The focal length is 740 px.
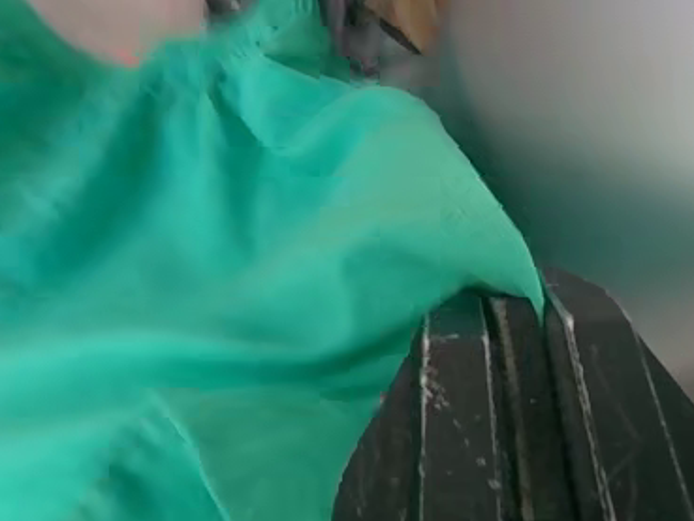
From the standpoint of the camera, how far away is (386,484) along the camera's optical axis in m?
0.061

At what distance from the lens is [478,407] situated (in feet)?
0.212

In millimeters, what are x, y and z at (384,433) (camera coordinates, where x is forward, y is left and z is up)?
(66, -3, -15)

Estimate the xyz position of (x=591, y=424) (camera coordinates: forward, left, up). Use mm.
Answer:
(62, -21, -14)

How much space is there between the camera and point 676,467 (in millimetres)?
59

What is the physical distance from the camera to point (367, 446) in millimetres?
65

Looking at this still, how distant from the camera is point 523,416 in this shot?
6.5 cm

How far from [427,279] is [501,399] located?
28 mm

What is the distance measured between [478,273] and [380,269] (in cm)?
1.5

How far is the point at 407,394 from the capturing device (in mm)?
69

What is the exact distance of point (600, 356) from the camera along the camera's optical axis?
2.70 inches

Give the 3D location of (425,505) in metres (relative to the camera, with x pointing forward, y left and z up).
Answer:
(0.058, -0.006, -0.019)

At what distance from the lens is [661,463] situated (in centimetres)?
5.9

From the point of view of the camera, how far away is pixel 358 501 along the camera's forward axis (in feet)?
0.201
